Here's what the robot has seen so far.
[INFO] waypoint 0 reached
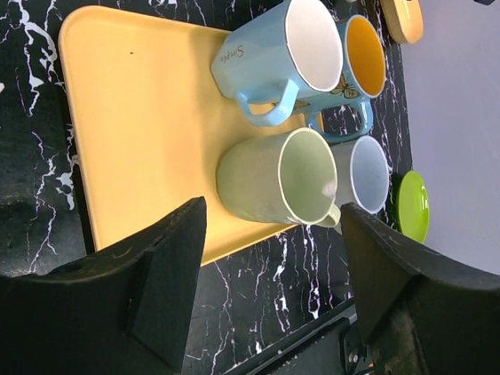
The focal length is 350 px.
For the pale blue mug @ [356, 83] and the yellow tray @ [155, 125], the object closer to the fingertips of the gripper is the yellow tray.
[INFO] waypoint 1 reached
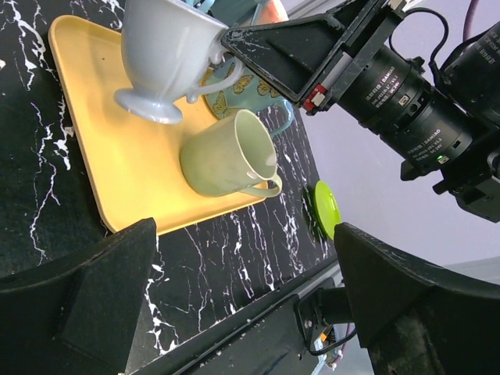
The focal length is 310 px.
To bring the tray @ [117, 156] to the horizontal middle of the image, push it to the right.
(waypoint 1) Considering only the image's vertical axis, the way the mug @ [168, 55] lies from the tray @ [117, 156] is up.
